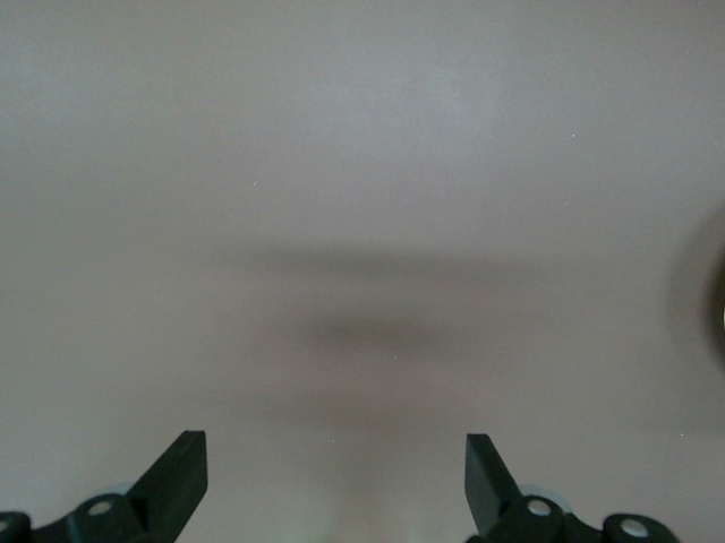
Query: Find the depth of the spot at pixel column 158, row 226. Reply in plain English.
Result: Somewhere near 54.7 centimetres.
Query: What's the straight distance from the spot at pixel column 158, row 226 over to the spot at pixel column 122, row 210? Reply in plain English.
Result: I get 4.8 centimetres.
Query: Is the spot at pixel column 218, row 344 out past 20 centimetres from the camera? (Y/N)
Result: Y
